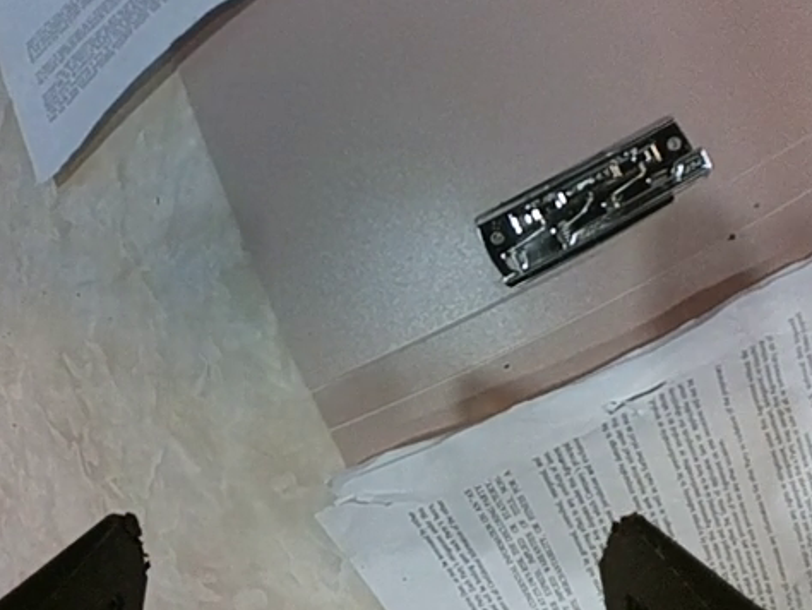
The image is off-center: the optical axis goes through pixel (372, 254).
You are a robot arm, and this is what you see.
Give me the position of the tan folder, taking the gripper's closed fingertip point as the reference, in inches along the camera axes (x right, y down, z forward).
[2.1, -6.3, 6.1]

